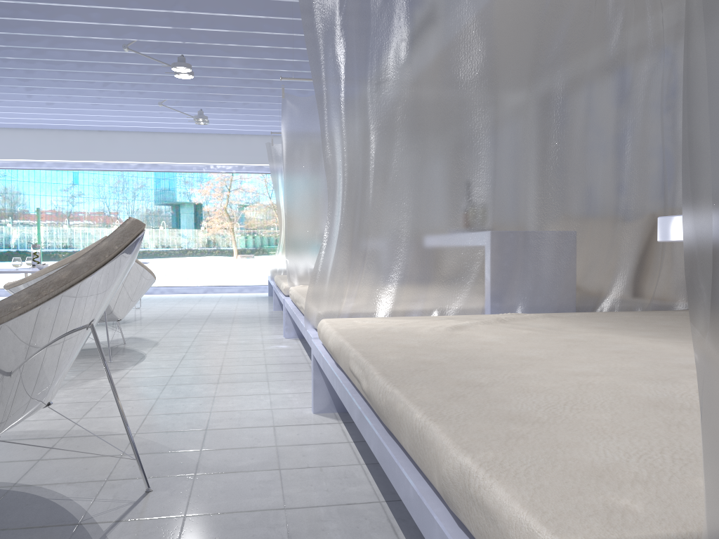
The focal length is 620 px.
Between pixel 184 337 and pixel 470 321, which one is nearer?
pixel 470 321

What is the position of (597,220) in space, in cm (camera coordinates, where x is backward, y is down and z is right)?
(-278, -22, 106)

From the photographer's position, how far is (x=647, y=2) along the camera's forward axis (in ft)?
9.16

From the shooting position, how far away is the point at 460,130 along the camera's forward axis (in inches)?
105

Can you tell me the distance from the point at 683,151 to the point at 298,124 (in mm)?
4508

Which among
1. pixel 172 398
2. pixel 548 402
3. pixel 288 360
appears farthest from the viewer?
pixel 288 360

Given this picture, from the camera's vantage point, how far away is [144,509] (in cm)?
161

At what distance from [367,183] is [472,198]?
1.50ft

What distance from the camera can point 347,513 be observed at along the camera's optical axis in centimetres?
157

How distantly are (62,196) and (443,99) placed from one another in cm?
986

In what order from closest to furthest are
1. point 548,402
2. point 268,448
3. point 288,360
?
point 548,402 → point 268,448 → point 288,360

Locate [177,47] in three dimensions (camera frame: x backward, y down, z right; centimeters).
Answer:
(-565, -202, -165)

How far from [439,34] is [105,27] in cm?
370

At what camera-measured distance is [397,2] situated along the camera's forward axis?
2.59 meters

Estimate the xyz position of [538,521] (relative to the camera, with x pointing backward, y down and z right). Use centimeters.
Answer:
(-61, 25, 18)

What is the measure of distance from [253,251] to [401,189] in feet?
29.6

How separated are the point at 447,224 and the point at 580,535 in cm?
217

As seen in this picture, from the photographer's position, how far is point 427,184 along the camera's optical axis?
2638 mm

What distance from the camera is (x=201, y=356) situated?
394 centimetres

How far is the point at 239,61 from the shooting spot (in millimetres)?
6093

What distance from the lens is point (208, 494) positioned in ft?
5.58

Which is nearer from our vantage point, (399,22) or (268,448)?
(268,448)

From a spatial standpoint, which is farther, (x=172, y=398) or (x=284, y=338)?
(x=284, y=338)
